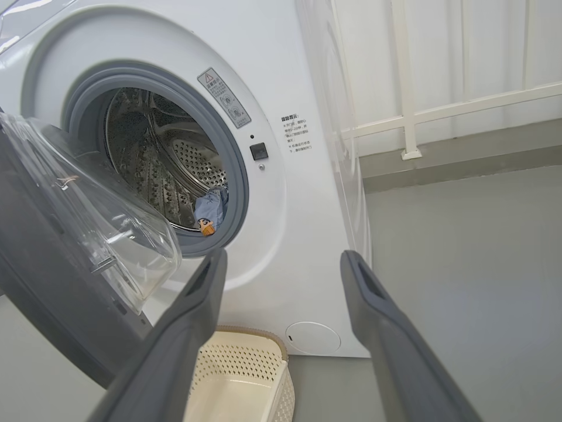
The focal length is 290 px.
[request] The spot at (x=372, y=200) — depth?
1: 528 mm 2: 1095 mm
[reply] 2
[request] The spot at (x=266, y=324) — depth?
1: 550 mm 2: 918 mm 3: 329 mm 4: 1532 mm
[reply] 1
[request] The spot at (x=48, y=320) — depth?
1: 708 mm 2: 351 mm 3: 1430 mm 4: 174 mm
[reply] 4
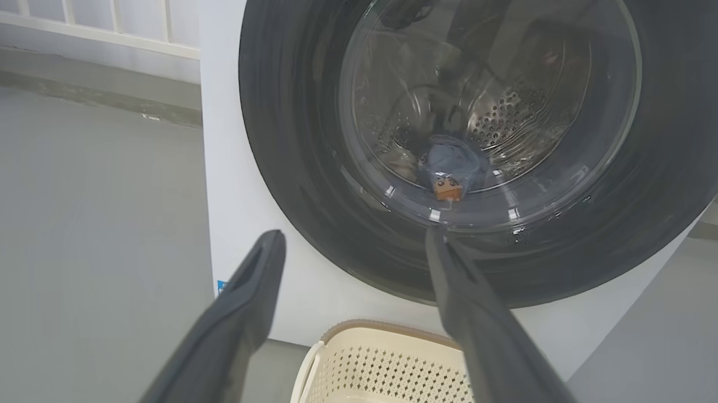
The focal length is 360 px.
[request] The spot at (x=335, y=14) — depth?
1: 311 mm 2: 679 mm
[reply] 1
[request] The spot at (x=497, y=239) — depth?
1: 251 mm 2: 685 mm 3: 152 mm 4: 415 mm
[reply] 4
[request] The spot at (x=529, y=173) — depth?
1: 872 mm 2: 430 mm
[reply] 2
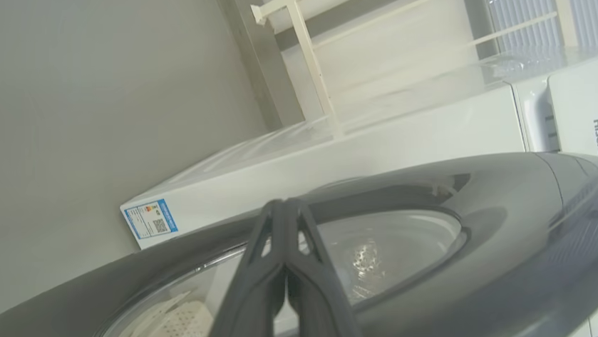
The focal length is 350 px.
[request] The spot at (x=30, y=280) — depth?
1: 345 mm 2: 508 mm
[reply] 2
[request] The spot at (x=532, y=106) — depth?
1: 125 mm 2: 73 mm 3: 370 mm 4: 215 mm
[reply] 3
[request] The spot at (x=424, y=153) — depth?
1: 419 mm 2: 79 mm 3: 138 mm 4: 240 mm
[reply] 1
